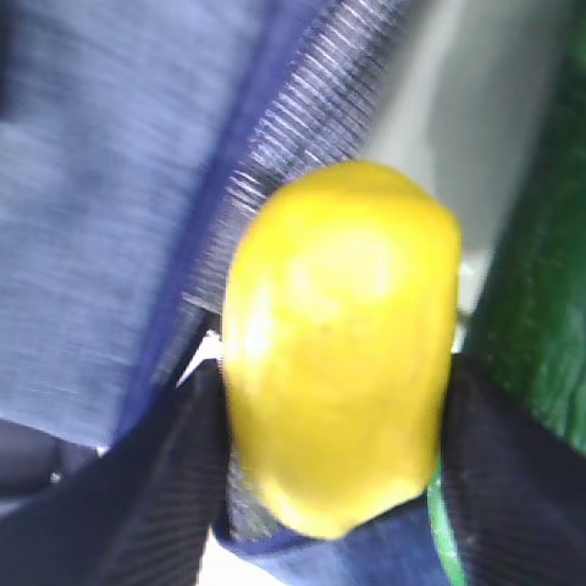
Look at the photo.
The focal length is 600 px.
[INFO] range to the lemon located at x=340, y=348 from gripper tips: 2.1 cm
